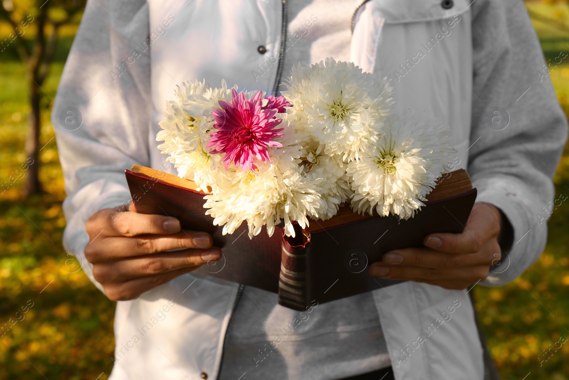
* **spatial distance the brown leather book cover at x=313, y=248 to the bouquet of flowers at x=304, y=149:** 7.5 centimetres
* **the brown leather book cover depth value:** 46.5 centimetres
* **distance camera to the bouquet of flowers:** 44.9 centimetres
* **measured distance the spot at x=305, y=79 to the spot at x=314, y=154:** 5.5 centimetres
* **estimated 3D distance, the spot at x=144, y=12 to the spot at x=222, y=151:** 24.3 centimetres
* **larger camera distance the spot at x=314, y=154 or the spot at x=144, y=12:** the spot at x=144, y=12
